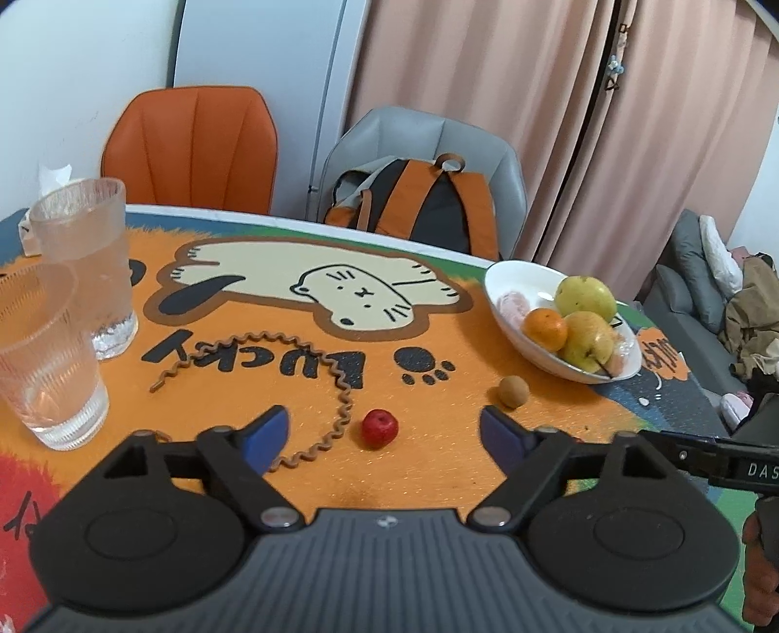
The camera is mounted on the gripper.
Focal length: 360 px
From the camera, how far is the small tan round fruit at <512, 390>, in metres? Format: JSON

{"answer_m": 0.275}

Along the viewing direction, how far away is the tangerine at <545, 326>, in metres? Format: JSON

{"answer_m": 0.293}

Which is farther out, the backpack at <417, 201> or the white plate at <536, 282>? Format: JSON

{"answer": "backpack"}

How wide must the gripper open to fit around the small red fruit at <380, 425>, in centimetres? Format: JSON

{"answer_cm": 2.6}

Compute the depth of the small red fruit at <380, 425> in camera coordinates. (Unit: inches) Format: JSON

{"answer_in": 8.7}

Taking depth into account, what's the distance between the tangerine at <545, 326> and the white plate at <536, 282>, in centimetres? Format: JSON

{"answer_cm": 15.0}

